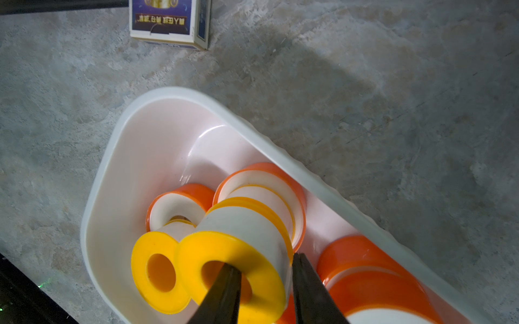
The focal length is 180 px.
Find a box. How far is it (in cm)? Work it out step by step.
Position in the image: (170, 23)
Edges: (129, 24), (208, 24)
Size in pixels = 208 - 129 = 79 px
Physical size ~ 6.3 cm
Depth = focal length * physical size / size in pixels = 180 * 6.3 / 79 = 14.4 cm
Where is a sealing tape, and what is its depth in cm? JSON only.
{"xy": [188, 201], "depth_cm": 14.7}
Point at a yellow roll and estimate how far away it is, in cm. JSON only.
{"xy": [161, 289], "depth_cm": 13.6}
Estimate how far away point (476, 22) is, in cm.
10.8
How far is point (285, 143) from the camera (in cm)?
14.6
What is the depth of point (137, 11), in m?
0.139
